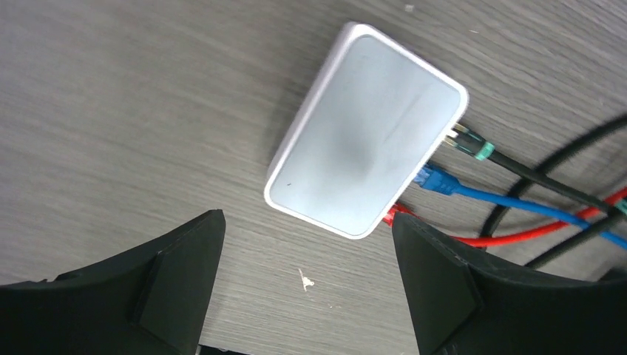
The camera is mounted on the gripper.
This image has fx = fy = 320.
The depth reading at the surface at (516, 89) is 17.7 centimeters.
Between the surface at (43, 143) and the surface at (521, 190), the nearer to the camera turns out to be the surface at (43, 143).
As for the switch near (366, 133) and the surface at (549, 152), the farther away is the surface at (549, 152).
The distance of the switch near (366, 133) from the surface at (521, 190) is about 12.1 centimeters.
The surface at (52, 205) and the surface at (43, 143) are 4.3 centimeters apart.
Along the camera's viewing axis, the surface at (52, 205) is 19.5 centimeters out.
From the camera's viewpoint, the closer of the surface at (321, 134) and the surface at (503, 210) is the surface at (321, 134).
